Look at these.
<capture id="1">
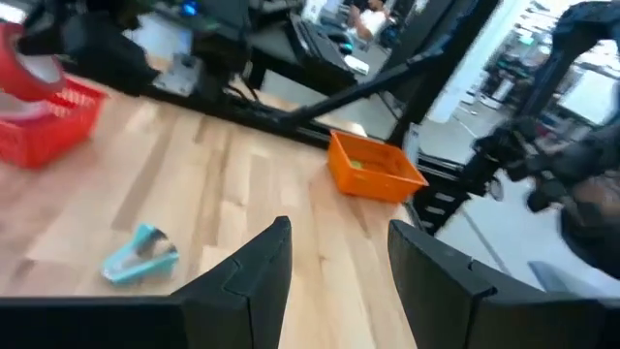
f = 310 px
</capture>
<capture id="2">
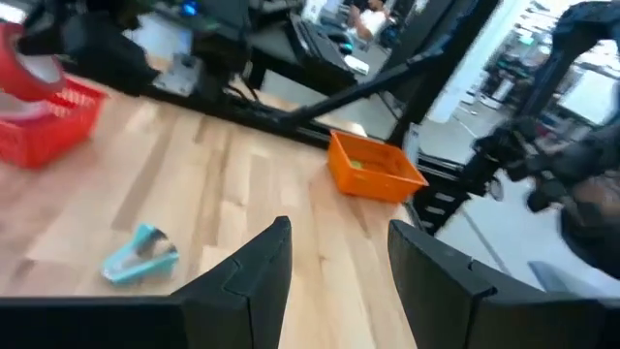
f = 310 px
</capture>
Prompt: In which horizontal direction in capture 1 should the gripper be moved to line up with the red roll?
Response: left

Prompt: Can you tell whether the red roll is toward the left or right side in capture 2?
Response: left

